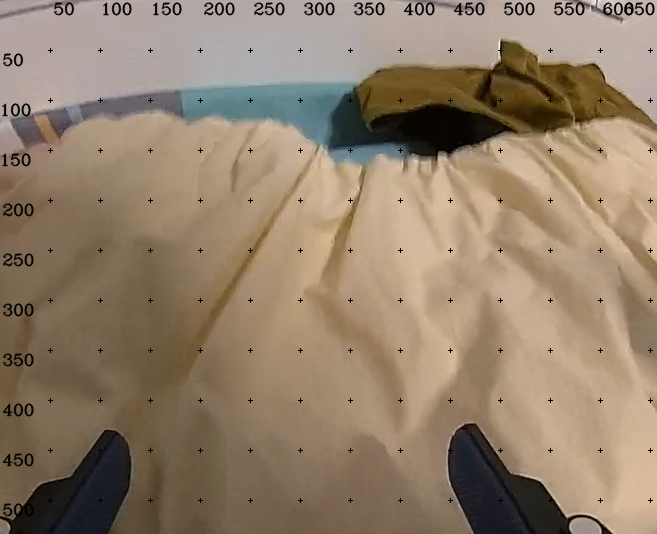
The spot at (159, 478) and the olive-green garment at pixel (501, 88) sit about 0.362 m from each other.
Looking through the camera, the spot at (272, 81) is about 0.388 m away.
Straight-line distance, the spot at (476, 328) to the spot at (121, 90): 0.326 m.
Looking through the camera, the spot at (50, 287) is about 0.140 m away.
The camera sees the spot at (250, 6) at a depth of 0.344 m.
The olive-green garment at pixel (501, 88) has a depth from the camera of 0.350 m.
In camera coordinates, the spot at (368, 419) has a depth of 0.130 m.
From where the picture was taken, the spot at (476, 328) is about 0.164 m away.
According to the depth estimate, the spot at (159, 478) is 0.112 m from the camera.
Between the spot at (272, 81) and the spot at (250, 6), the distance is 0.070 m.
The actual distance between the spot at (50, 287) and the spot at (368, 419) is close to 0.111 m.
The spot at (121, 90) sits 0.343 m from the camera.
